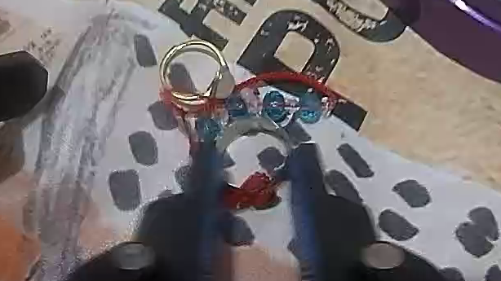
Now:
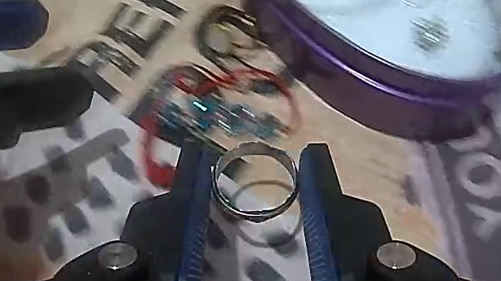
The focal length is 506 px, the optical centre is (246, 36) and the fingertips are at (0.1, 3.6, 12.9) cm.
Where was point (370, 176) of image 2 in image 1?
[484, 121]
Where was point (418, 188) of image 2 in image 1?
out of view
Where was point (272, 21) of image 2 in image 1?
out of view
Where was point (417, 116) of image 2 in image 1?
out of view
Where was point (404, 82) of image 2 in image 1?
out of view
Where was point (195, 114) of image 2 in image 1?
[309, 61]
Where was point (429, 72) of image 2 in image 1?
out of view
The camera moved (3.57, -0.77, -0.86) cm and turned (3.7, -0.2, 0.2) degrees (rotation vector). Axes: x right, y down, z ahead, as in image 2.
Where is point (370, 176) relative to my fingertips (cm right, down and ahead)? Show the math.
In image 1: (484, 121)
Lens distortion: too large to triangulate
Depth ≈ 14.5 cm
Right of the camera ≈ 3.7 cm
Down from the camera ≈ 4.2 cm
Offset = (right, down, depth) − fingertips = (3.7, 4.2, 14.5) − (0.1, 3.6, 12.9) = (3.6, 0.6, 1.6) cm
Between the fingers? maybe
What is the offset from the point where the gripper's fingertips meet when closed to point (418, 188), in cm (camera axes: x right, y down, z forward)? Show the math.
In image 1: out of view, so can't triangulate
Depth ≈ 14.0 cm
Right of the camera ≈ 5.2 cm
Down from the camera ≈ 4.5 cm
Offset = (right, down, depth) − fingertips = (5.2, 4.5, 14.0) − (0.1, 3.6, 12.9) = (5.1, 0.9, 1.1) cm
Between the fingers? no
